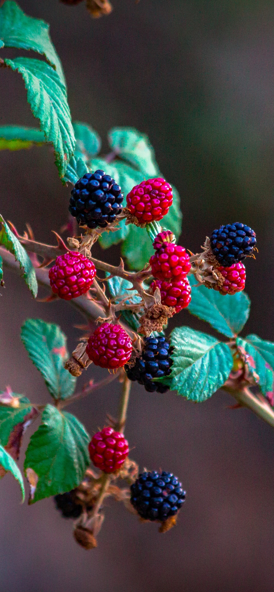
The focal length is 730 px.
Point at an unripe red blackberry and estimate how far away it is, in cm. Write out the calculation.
Pixel: (169, 258)
Endpoints: (161, 232), (175, 279)
Size in pixels = √((175 - 161)² + (279 - 232)²) = 49 px
Actual size ≈ 1.4 cm
Depth = focal length · actual size / size in pixels = 730 · 1.4 / 49 = 20.9 cm
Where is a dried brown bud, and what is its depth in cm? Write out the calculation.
Pixel: (155, 318)
Endpoints: (138, 332), (171, 306)
Size in pixels = √((171 - 138)² + (332 - 306)²) = 42 px
Actual size ≈ 1.2 cm
Depth = focal length · actual size / size in pixels = 730 · 1.2 / 42 = 20.9 cm
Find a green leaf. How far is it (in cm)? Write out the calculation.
Pixel: (48, 106)
Endpoints: (28, 57), (63, 174)
Size in pixels = √((63 - 28)² + (174 - 57)²) = 122 px
Actual size ≈ 3.9 cm
Depth = focal length · actual size / size in pixels = 730 · 3.9 / 122 = 23.3 cm
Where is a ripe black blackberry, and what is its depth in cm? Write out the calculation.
Pixel: (95, 200)
Endpoints: (87, 225), (104, 172)
Size in pixels = √((104 - 87)² + (225 - 172)²) = 56 px
Actual size ≈ 1.6 cm
Depth = focal length · actual size / size in pixels = 730 · 1.6 / 56 = 20.9 cm
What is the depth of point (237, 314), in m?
0.29
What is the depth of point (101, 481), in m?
0.27
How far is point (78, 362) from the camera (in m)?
0.21
